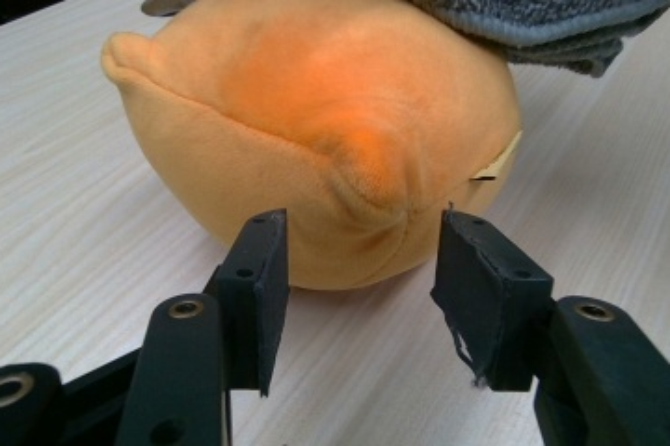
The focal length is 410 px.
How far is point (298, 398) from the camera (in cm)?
14.6
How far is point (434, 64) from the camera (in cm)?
12.3
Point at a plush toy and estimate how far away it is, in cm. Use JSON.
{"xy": [324, 121], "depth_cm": 11.3}
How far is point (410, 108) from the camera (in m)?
0.117
